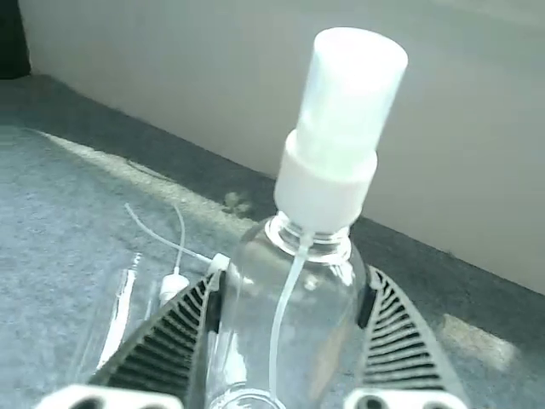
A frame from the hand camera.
Prompt: In the actual world, the surface at (18, 257) is how far from the surface at (126, 286)?
Response: around 9.7 centimetres

Prompt: Judge whether the surface at (507, 358) lies more than 17 centimetres away from the camera. (Y/N)
Response: Y

Prompt: Out of the surface at (364, 112) and the surface at (467, 388), which one is the farther away?
Response: the surface at (467, 388)

Prompt: Please report the distance between the lens and the surface at (18, 257).
Response: around 32.7 centimetres

Prompt: Distance of the surface at (370, 220) relative to the surface at (507, 358)?
Response: around 19.7 centimetres

